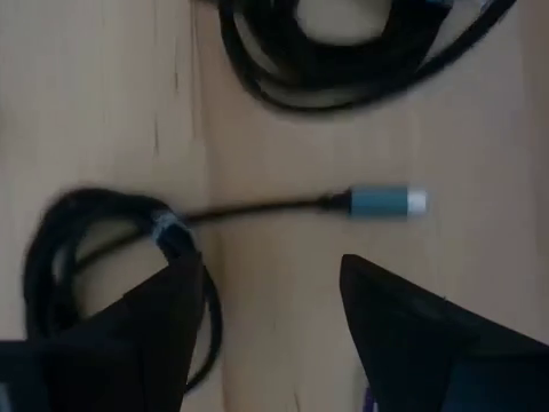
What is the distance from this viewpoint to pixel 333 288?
15.6 centimetres

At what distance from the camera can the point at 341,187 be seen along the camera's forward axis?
0.154 metres

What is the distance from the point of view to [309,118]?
0.505 ft

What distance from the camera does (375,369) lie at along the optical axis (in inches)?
3.45

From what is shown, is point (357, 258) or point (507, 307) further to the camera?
point (507, 307)

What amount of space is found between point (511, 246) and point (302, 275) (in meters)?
0.083

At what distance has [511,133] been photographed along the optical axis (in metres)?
0.151

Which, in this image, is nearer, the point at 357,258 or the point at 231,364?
the point at 357,258

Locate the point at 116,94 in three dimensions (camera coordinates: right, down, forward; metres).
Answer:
(-0.069, -0.049, 0.156)

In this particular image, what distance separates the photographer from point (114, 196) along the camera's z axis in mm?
149

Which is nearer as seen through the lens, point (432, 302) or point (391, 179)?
point (432, 302)

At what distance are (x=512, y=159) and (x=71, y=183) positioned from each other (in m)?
0.184

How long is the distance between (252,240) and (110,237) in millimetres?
63

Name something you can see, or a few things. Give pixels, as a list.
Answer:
- black coiled cable [100, 269]

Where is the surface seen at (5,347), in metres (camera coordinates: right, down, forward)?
(-0.025, 0.013, 0.033)

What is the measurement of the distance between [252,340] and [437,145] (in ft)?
0.362

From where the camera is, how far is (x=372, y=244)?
15.4 cm

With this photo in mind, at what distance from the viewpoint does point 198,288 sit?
94 mm
